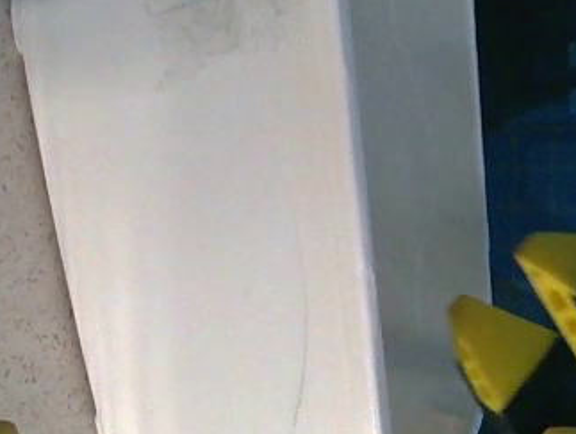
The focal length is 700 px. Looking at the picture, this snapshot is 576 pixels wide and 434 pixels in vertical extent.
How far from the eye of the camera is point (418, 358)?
465mm

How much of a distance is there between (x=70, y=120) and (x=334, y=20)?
0.15 meters

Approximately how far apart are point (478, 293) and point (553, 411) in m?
0.10

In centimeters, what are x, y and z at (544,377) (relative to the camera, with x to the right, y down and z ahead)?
(14.0, 8.7, 38.2)

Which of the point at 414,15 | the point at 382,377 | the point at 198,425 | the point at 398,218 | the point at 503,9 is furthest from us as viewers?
the point at 503,9

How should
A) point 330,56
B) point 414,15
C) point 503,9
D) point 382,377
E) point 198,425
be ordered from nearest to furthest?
point 330,56
point 382,377
point 198,425
point 414,15
point 503,9

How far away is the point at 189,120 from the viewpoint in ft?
0.93

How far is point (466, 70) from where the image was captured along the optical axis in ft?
1.39

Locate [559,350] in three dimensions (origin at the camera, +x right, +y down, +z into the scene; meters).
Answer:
(0.150, 0.074, 0.389)

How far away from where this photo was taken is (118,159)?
309mm

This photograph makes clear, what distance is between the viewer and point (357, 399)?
26.8 cm

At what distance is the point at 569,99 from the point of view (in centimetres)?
64.2

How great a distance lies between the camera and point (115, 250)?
0.32m

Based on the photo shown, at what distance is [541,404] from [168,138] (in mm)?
245

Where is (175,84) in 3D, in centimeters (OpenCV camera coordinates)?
(-4.6, -5.4, 28.2)

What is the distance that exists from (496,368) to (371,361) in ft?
0.50

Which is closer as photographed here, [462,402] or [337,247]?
[337,247]

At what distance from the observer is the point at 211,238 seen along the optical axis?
0.29m

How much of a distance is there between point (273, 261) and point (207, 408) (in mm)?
88

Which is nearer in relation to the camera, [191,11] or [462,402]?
[191,11]

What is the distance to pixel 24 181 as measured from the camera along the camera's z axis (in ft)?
1.11

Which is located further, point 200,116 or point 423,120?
point 423,120

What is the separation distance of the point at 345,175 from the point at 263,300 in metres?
0.07
